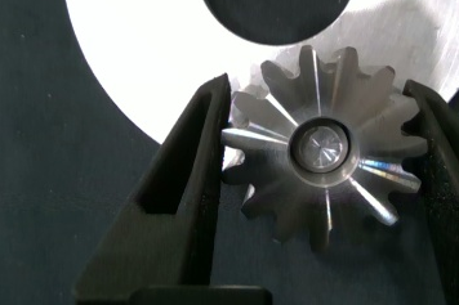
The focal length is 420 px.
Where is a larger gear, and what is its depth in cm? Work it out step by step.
Location: (322, 142)
Opposite edges: (224, 179), (418, 110)
Span in pixels = sqrt((418 - 224)**2 + (179 - 110)**2) = 206 px
Actual span ~ 5.1 cm
Distance from the camera = focal length * actual span / span in pixels = 420 * 5.1 / 206 = 10.4 cm
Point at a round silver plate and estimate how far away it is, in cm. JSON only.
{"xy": [414, 21], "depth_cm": 13.3}
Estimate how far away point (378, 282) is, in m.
0.147
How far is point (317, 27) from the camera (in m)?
0.140
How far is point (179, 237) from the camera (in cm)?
7.2
